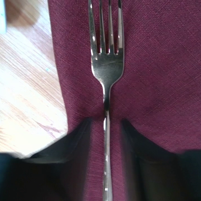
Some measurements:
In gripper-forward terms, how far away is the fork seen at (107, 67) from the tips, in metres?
0.020 m
